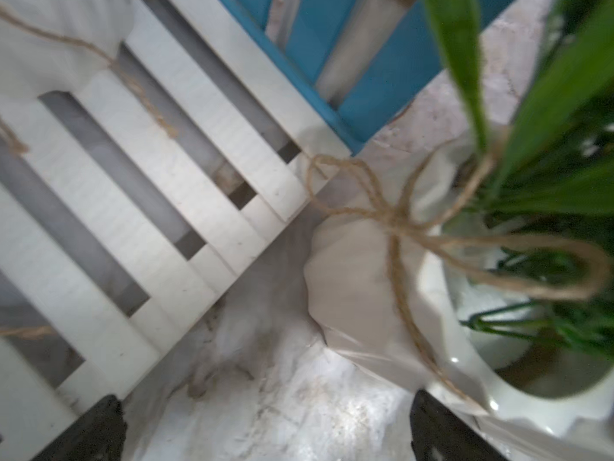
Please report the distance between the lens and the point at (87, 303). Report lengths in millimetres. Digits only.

98

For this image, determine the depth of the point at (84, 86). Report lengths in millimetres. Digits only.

113

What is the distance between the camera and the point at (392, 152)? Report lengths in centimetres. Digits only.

18.1

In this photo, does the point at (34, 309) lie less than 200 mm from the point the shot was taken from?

yes

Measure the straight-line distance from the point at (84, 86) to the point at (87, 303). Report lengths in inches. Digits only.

3.3

